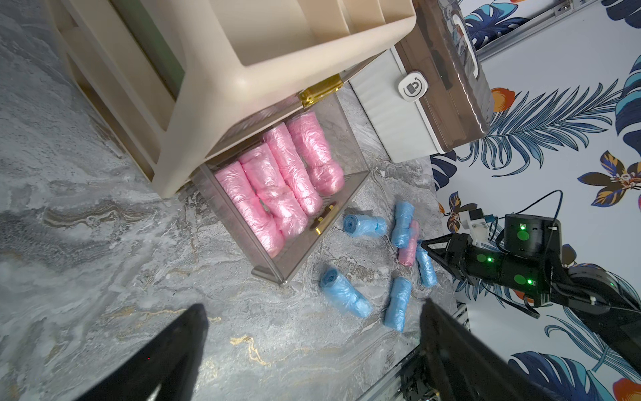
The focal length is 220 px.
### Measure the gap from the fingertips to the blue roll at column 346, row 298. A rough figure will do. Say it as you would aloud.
three hundred seventeen millimetres

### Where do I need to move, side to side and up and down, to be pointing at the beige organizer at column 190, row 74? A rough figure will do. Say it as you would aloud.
forty-seven millimetres to the left; eighty-six millimetres up

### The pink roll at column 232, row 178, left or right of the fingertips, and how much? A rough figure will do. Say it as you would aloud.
eighty millimetres to the left

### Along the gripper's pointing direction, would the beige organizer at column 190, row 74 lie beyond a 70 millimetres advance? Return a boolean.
false

